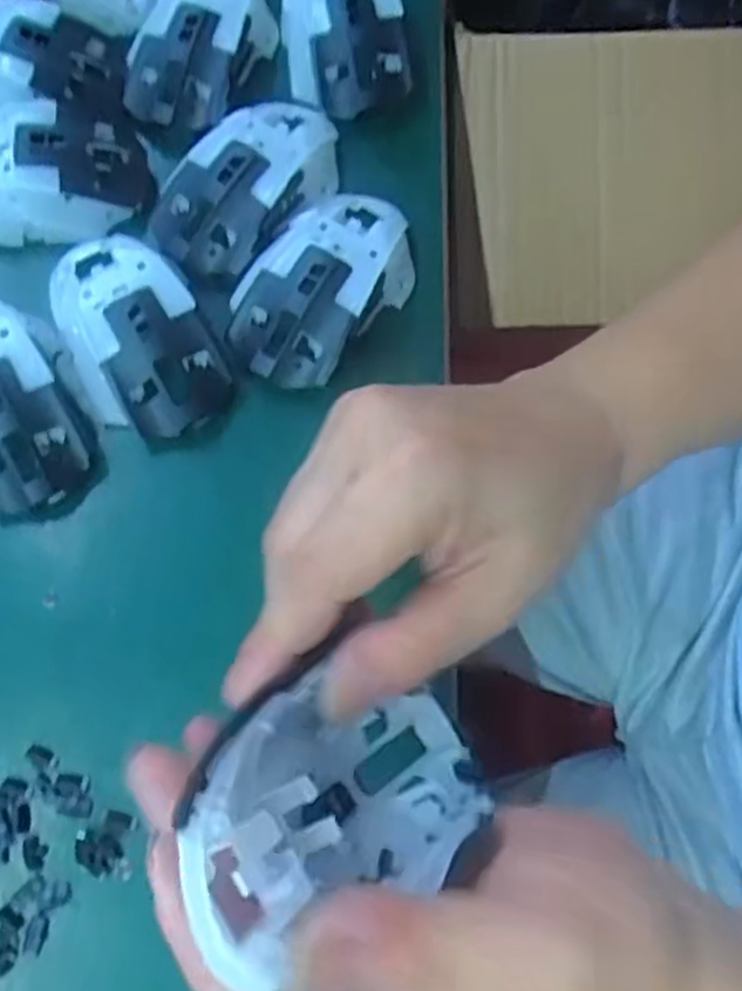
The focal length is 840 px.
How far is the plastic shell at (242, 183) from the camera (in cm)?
42.8
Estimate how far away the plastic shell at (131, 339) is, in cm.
40.6
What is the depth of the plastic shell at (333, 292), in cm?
41.4
